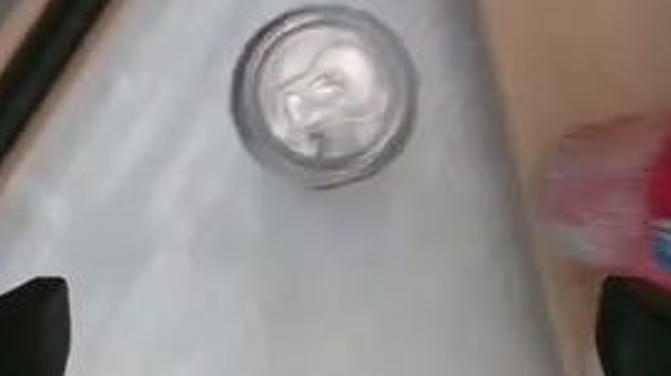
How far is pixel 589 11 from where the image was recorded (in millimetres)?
351

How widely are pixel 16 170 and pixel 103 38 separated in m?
0.08

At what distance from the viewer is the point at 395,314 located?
1.275 ft

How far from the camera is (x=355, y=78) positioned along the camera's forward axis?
0.883ft

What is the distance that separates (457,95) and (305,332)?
134 mm

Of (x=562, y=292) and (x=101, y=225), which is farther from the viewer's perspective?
(x=101, y=225)

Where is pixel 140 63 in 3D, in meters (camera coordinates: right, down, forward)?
(-0.094, -0.060, 0.381)

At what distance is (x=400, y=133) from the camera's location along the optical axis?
27.4 centimetres

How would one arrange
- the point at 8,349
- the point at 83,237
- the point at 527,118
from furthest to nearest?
the point at 83,237 → the point at 527,118 → the point at 8,349

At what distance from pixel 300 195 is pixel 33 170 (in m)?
0.13

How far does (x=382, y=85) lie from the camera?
0.27 m

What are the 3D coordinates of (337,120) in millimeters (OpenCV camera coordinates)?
(0, -22, 268)

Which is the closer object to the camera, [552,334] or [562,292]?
[562,292]

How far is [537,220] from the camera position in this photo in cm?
35.0

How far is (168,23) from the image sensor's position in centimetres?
38.2

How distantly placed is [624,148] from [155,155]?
0.21 metres

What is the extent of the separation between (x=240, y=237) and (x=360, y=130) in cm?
13.3

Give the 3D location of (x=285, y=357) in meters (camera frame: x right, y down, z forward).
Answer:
(-0.025, 0.080, 0.385)

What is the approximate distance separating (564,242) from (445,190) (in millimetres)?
73

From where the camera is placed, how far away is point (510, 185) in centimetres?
39.2

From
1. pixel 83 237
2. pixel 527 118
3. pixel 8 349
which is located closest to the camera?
pixel 8 349

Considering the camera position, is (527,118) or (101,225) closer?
(527,118)

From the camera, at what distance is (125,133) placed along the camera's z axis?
0.38 metres
